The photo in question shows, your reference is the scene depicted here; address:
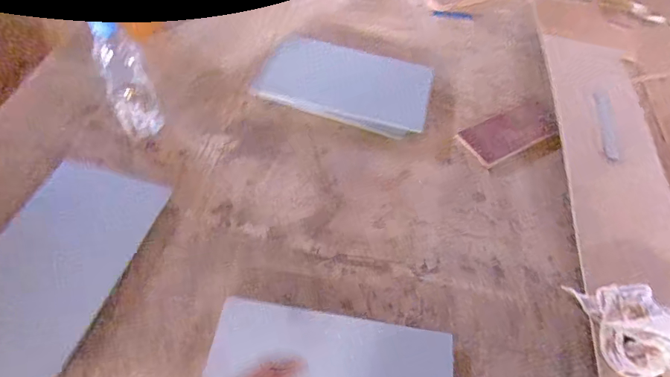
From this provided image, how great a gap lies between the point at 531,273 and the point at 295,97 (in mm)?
518

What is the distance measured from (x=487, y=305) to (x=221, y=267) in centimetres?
39.6

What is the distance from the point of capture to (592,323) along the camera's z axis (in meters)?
0.599

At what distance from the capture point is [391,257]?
651mm

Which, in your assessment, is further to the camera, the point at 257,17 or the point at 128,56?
the point at 257,17

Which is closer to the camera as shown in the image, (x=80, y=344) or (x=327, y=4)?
(x=80, y=344)

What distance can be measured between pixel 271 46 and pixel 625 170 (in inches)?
29.41

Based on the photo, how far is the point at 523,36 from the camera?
1.004 metres

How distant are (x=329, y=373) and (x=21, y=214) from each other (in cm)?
50.2

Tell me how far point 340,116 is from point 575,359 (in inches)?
21.18

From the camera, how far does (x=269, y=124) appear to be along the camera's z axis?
790 mm

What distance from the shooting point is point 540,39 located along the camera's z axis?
0.984 metres

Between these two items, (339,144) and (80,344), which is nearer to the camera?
(80,344)

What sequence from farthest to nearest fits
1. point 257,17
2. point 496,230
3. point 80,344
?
point 257,17 > point 496,230 > point 80,344

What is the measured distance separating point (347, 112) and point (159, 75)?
0.381 m

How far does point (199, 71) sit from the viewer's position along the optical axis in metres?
0.864

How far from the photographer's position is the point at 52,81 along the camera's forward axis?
31.65 inches

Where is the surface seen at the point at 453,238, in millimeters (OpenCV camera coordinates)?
(191, 80, 678)

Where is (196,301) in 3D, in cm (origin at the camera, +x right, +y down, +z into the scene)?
(-19.6, 15.9, 59.5)

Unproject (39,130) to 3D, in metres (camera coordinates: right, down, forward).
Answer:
(-0.518, -0.101, 0.739)

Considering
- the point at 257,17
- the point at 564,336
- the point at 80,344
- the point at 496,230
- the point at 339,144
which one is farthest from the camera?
the point at 257,17

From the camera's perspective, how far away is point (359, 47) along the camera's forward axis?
0.930m

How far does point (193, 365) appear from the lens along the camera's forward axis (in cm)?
54.5
